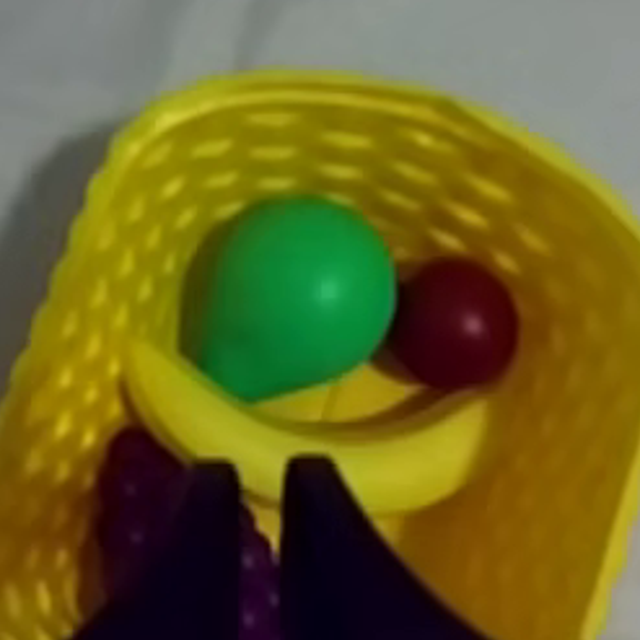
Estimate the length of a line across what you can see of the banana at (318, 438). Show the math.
Real size ~ 12.7 cm
Edges: (139, 412), (477, 461)
Size in pixels = sqrt((477 - 139)**2 + (461 - 412)**2) = 342 px
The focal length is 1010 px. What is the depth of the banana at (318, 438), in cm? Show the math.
Distance = focal length * real size / size in pixels = 1010 * 12.7 / 342 = 37.5 cm
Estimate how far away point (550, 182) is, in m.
0.322
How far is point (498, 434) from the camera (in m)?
0.368
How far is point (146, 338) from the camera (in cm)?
36.3
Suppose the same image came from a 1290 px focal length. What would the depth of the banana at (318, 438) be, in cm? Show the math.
Distance = focal length * real size / size in pixels = 1290 * 12.7 / 342 = 47.9 cm
